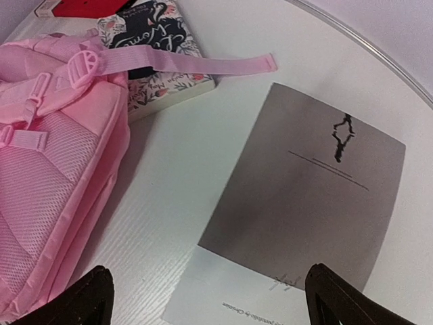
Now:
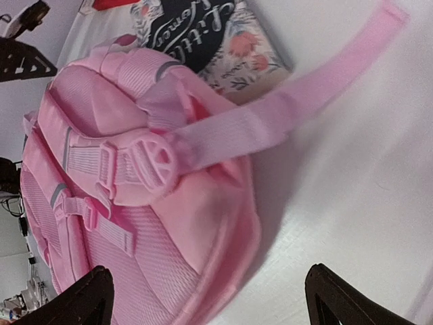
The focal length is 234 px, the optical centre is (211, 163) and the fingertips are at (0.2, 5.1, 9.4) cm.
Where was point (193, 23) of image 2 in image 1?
[150, 42]
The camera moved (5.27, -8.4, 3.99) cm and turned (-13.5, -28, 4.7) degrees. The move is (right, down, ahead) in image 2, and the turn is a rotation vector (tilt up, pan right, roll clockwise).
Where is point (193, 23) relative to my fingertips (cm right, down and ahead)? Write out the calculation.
Same point in image 1: (150, 42)
Lens distortion: too large to triangulate
Depth by eye ≈ 20.9 cm
Right of the camera ≈ -1.9 cm
Down from the camera ≈ -14.3 cm
Offset = (right, down, depth) - fingertips = (-1.9, -14.3, 20.9) - (0.2, 5.1, 9.4) = (-2.1, -19.4, 11.5) cm
Would the fingertips close on that exact spot? no
